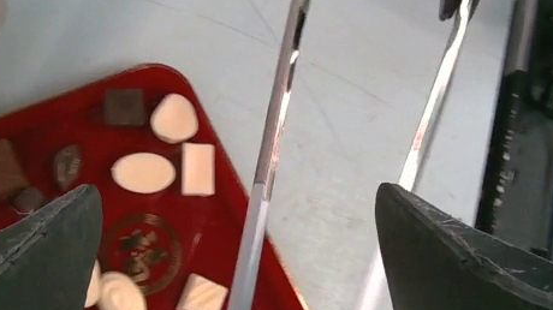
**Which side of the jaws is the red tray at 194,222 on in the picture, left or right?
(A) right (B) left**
B

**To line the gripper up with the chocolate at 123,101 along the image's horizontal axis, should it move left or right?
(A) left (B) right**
A

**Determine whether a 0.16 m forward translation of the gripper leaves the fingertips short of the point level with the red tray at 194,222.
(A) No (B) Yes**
A

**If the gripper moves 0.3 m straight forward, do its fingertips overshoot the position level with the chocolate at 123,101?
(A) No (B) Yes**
B

